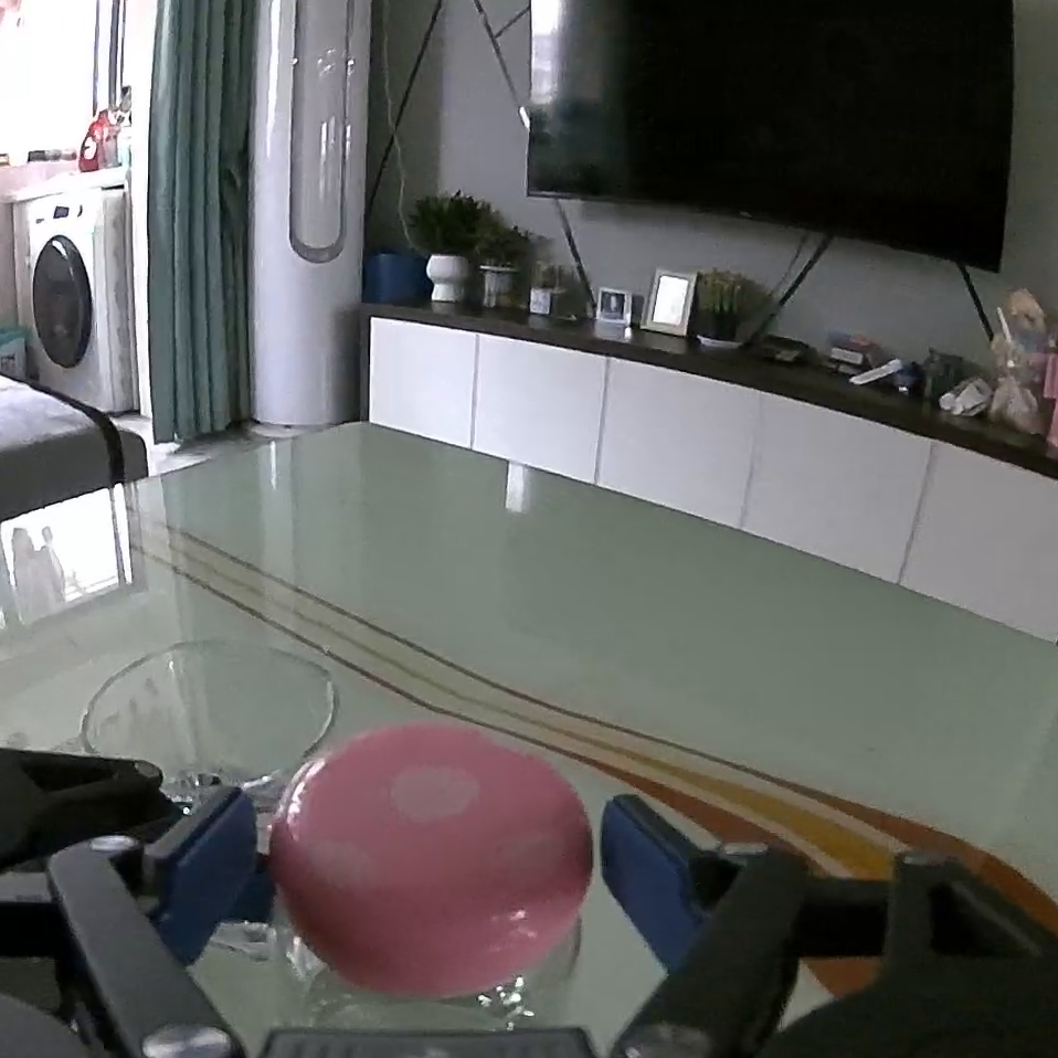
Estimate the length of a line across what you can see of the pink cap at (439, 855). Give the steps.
Physical span ≈ 4.9 cm
Edges: (291, 915), (579, 799)
Span in pixels = √((579 - 291)² + (915 - 799)²) = 310 px
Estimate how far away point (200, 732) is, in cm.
38.5
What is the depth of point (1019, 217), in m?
1.334
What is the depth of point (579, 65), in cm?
180.0
